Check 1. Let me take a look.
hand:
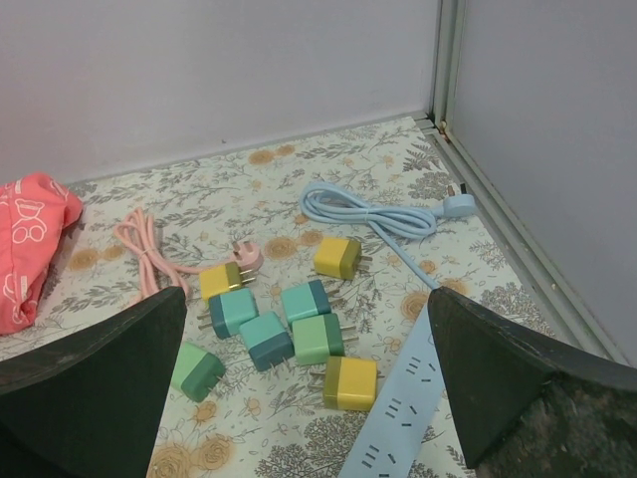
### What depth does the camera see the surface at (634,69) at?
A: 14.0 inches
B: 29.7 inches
A: 14.0 inches

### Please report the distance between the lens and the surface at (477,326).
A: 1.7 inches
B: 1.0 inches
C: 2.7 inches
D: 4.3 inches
D: 4.3 inches

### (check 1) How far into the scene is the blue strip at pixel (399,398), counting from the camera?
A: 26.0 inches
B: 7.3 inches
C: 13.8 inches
C: 13.8 inches

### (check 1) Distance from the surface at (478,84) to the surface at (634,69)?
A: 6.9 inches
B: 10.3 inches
B: 10.3 inches

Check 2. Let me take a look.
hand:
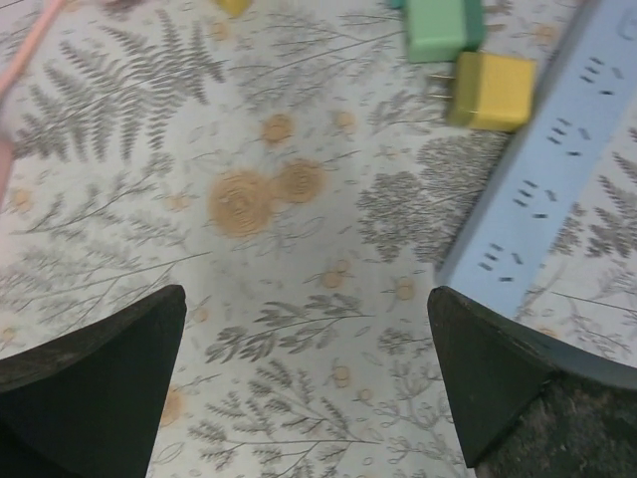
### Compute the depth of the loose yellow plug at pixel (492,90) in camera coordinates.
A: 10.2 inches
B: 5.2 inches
A: 10.2 inches

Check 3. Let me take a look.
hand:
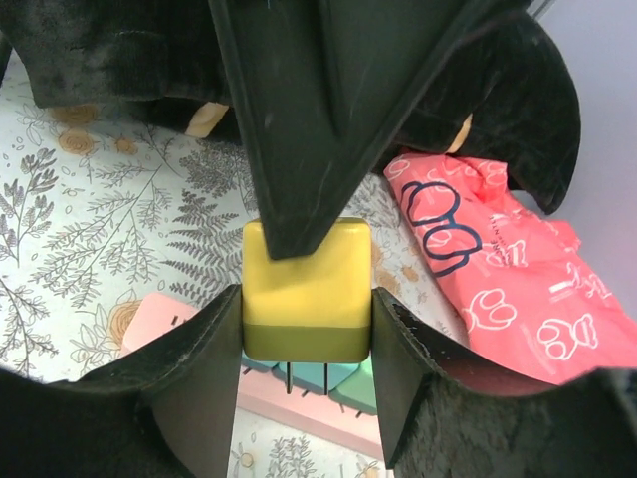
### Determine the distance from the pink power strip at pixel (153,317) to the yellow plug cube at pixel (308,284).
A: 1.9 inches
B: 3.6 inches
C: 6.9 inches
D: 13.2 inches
C: 6.9 inches

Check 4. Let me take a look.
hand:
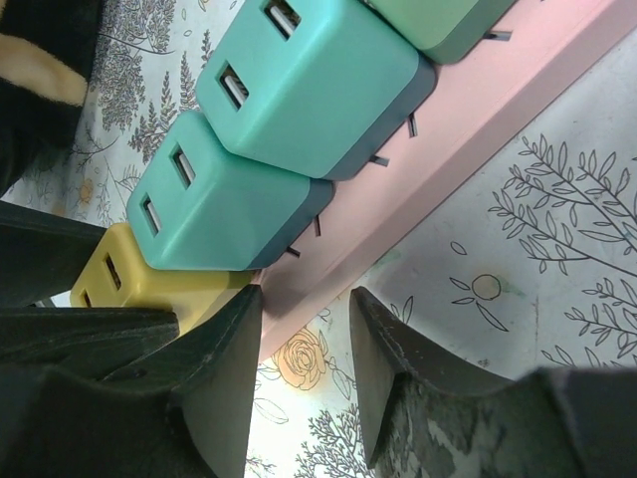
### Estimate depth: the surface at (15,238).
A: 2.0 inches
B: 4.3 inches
B: 4.3 inches

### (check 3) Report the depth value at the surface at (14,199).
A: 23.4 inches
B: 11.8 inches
B: 11.8 inches

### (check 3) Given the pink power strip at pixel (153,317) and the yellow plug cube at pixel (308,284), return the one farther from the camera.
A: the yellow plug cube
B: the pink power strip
B: the pink power strip

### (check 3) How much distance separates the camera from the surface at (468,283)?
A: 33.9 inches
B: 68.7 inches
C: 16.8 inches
C: 16.8 inches

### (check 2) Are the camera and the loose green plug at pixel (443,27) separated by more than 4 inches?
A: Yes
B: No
A: Yes

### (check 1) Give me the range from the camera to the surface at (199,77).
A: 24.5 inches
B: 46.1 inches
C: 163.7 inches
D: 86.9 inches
A: 24.5 inches

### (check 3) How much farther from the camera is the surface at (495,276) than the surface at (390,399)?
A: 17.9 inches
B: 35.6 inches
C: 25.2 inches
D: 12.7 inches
D: 12.7 inches

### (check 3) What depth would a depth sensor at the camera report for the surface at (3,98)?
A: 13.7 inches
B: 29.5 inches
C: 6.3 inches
A: 13.7 inches

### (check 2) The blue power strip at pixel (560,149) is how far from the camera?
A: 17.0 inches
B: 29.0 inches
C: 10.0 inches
C: 10.0 inches

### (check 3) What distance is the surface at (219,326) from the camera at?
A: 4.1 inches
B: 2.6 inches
A: 4.1 inches

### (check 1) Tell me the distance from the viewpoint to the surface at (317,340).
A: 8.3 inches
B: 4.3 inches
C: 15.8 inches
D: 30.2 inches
C: 15.8 inches

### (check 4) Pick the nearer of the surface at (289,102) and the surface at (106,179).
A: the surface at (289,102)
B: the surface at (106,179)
A: the surface at (289,102)

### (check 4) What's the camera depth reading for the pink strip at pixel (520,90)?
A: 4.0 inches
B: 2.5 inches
A: 4.0 inches

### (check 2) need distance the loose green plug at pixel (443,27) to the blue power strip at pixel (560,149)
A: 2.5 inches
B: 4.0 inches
B: 4.0 inches

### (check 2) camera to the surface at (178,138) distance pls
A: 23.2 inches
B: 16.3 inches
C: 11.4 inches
C: 11.4 inches

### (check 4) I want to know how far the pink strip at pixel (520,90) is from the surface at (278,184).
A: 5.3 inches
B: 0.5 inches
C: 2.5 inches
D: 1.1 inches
C: 2.5 inches

